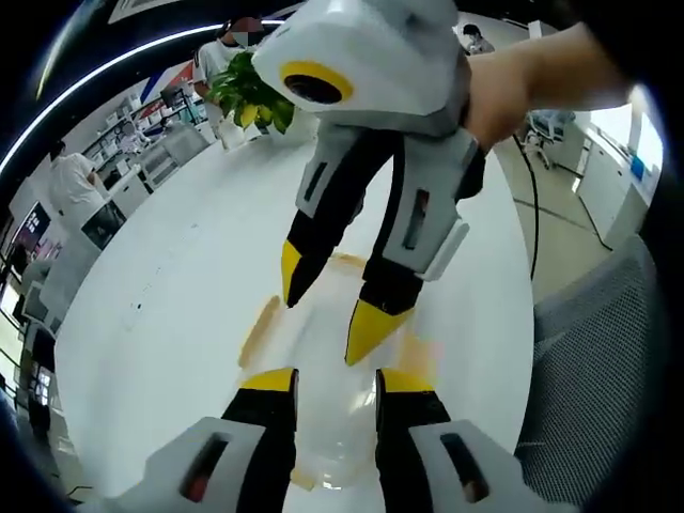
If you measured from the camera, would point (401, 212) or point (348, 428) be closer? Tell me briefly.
It's point (401, 212).
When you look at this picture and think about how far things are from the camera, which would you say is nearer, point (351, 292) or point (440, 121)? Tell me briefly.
Closer: point (440, 121)
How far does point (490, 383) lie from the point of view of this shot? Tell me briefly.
The camera is 166 millimetres from point (490, 383).
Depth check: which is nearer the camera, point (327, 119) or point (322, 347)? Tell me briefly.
The closer one is point (327, 119).
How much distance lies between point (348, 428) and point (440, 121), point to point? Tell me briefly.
Best guess: 228 millimetres.
